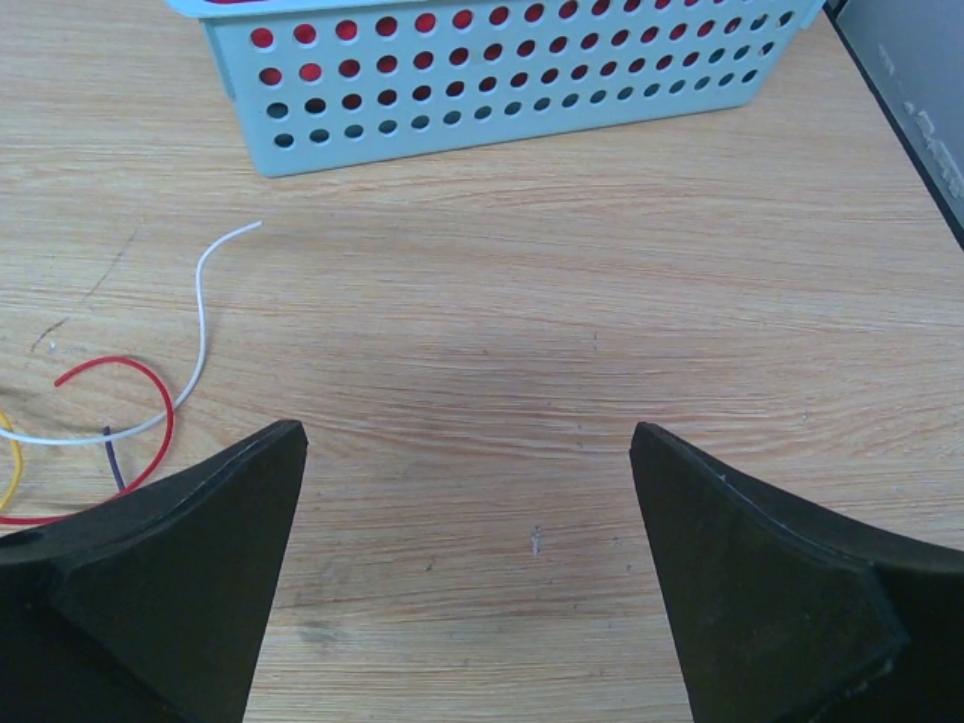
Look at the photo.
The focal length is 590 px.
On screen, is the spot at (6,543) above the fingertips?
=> no
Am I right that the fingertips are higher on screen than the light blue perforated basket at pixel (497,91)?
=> no
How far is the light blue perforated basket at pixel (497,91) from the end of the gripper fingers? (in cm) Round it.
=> 18 centimeters
